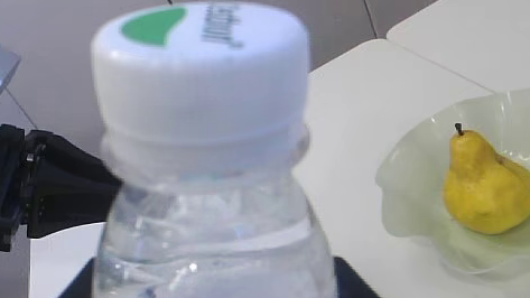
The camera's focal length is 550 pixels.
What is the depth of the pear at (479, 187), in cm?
47.3
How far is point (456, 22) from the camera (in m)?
0.803
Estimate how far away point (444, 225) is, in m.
0.516
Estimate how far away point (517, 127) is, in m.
0.539
